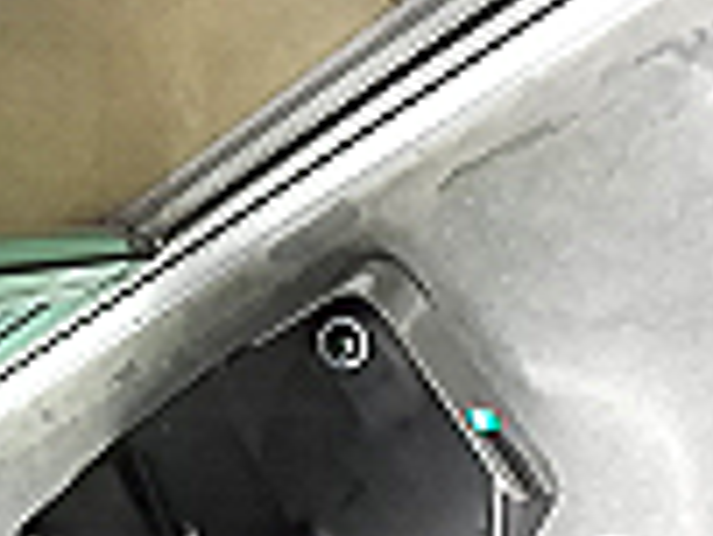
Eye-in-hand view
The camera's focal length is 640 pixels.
Prompt: Tell me if the threshold near (405, 102) is beyond 20 inches from the camera. (Y/N)
Response: Y.

Prompt: Say the depth of point (589, 10). (in inches) Tell me briefly.
Response: Close to 34.2 inches.

Prompt: Compute the depth of point (257, 292) in camera coordinates. (in inches) Answer in a sentence.
Response: It's roughly 41.9 inches from the lens.

Prompt: Less than 60 inches between the lens and point (384, 208)? (Y/N)
Response: Y.

Prompt: Note to self: check how much farther point (102, 419) is from the camera than point (158, 59). (in inches) Answer in a sentence.
Response: It's 12.2 inches deeper.

Prompt: Along the viewing direction, how far away is point (165, 363)? (in inches) Tell me briefly.
Response: Roughly 45.3 inches from the viewpoint.

Prompt: Can you tell how far point (617, 356) is from the camera? (in inches) Tell me briefly.
Response: About 34.1 inches.

